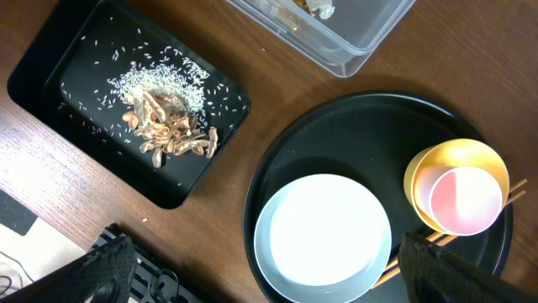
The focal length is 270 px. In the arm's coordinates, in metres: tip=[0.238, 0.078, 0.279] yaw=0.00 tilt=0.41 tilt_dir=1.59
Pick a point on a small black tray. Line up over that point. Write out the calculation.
Small black tray: at (357, 138)
Spot straight below the gripper: (271, 166)
Error right in the image ≈ 0.121 m
Error up in the image ≈ 0.040 m
Image right, in the arm's axes = (cos(yaw), sin(yaw)) = (cos(0.00), sin(0.00)) = (1.000, 0.000)
Image up, in the arm's axes = (-sin(yaw), cos(yaw)) = (0.000, 1.000)
Move = error right × image right + error up × image up = 0.121 × (1.000, 0.000) + 0.040 × (0.000, 1.000) = (0.121, 0.040) m
Goal = tip + move = (0.238, 0.078) + (0.121, 0.040) = (0.359, 0.118) m
Distance to move = √(0.121² + 0.040²) = 0.127 m
Already lined up (within 0.02 m)? 0.127 ≥ 0.02, so no
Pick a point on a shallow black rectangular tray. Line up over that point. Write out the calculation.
Shallow black rectangular tray: at (56, 84)
Spot straight below the gripper: (271, 166)
Error right in the image ≈ -0.303 m
Error up in the image ≈ 0.113 m
Image right, in the arm's axes = (cos(yaw), sin(yaw)) = (cos(0.00), sin(0.00)) = (1.000, 0.000)
Image up, in the arm's axes = (-sin(yaw), cos(yaw)) = (0.000, 1.000)
Move = error right × image right + error up × image up = -0.303 × (1.000, 0.000) + 0.113 × (0.000, 1.000) = (-0.303, 0.113) m
Goal = tip + move = (0.238, 0.078) + (-0.303, 0.113) = (-0.065, 0.191) m
Distance to move = √((-0.303)² + 0.113²) = 0.323 m
Already lined up (within 0.02 m)? 0.323 ≥ 0.02, so no
